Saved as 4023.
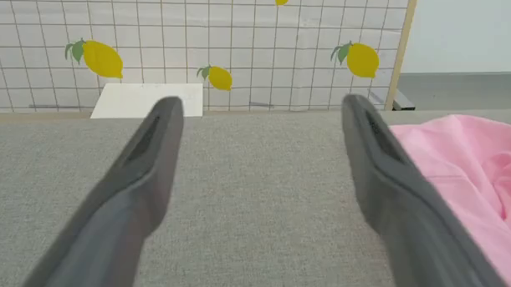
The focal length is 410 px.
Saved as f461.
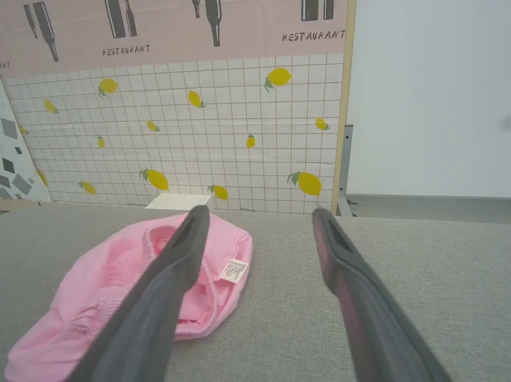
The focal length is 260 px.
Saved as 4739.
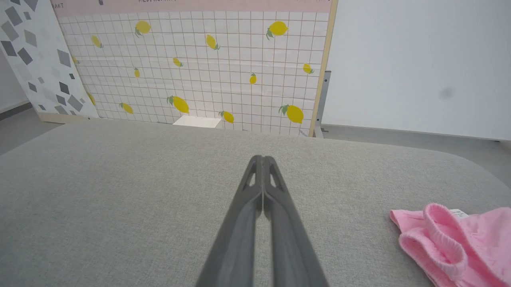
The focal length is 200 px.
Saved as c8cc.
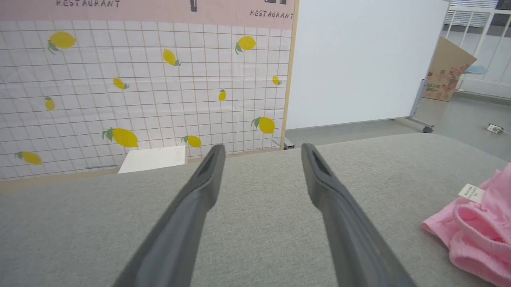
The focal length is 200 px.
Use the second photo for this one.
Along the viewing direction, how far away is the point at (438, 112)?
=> 80.9 cm from the camera.
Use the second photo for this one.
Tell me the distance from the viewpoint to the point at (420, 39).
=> I'd estimate 73.6 cm.
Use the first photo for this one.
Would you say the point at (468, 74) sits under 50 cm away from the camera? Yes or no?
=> no
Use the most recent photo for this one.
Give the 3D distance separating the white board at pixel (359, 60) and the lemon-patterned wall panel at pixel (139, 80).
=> approx 100.4 cm
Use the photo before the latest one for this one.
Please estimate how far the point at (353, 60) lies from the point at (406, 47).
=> ~19.3 cm
